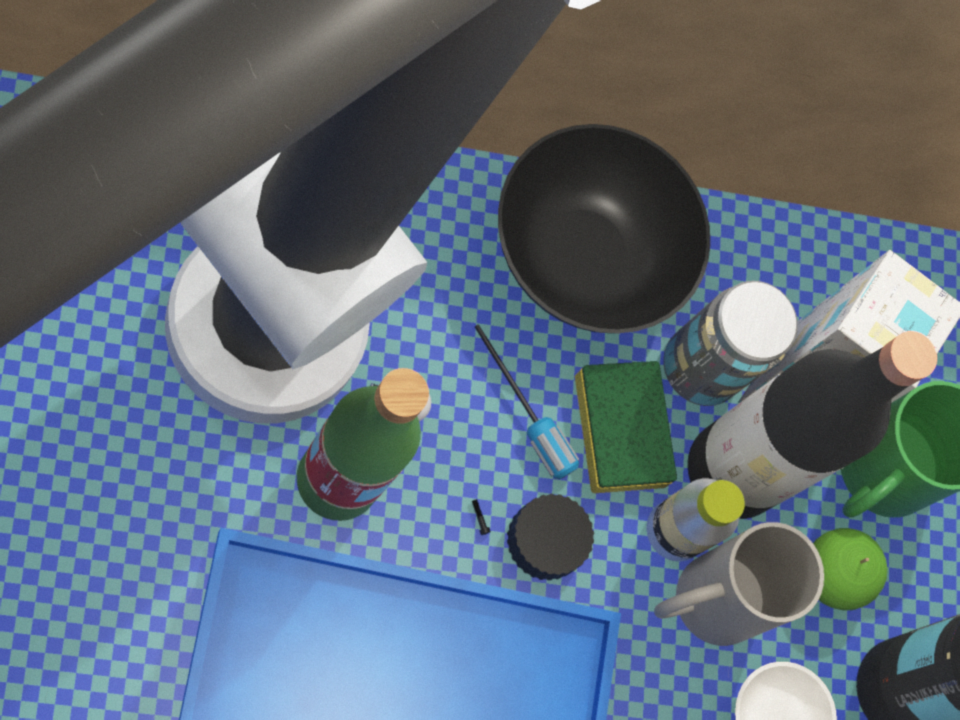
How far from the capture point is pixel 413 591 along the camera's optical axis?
138.4 centimetres

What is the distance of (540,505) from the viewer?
1.403 m

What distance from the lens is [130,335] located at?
139.1 cm

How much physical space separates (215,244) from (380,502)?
26.8 cm

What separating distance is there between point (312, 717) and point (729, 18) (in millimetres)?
677

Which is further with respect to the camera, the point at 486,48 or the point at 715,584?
the point at 715,584

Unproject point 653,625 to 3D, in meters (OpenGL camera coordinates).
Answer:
(0.125, -0.191, -1.423)

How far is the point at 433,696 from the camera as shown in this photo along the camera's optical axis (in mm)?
1367

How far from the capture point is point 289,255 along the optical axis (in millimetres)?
1182

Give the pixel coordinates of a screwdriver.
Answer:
(541, 429)

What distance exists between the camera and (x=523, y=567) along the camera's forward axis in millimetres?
1406

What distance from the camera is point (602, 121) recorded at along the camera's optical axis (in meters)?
1.835

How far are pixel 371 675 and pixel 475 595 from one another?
3.67 inches

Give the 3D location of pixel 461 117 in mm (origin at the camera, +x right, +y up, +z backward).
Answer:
(-10, 126, -1025)

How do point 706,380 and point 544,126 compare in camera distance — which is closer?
point 706,380

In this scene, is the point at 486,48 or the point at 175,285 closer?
the point at 486,48

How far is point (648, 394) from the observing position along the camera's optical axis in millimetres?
1445

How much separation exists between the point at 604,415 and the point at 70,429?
37.9 cm

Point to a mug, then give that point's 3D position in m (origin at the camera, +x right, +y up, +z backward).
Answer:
(762, 577), at (0.206, -0.158, -1.437)
